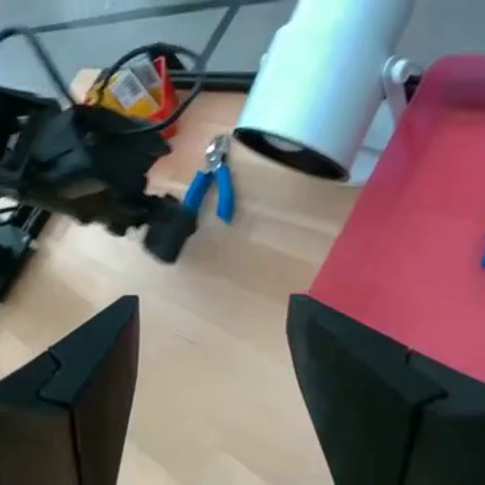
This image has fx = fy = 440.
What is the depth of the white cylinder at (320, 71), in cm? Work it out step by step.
Real size ≈ 9.9 cm
Edges: (267, 51), (383, 96)
Apparent size = √((383 − 267)² + (96 − 51)²) = 124 px
Distance from the camera = focal length × real size / apparent size = 440 × 9.9 / 124 = 35.1 cm
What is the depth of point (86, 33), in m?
2.954
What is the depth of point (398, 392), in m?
0.062
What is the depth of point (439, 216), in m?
0.376
